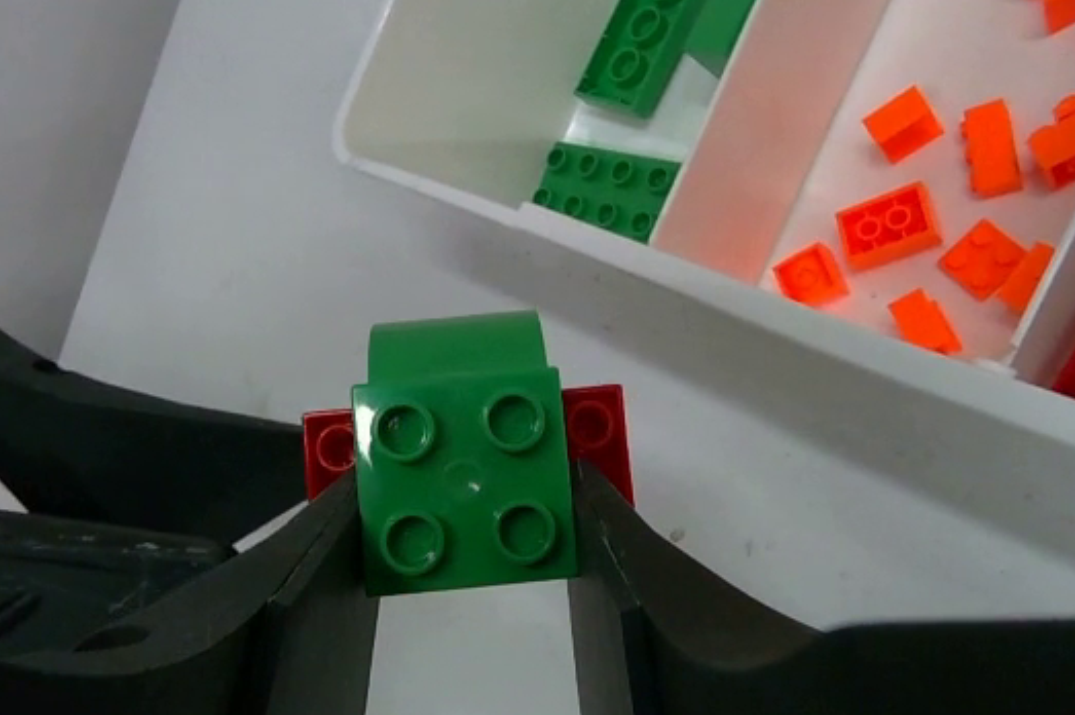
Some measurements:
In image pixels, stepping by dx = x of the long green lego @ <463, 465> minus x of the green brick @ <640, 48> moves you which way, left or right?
left
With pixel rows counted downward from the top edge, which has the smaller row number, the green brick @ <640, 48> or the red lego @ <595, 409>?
the green brick
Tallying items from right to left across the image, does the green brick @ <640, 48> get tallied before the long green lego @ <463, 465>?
yes
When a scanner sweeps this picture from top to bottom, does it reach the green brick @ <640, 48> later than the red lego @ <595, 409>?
no
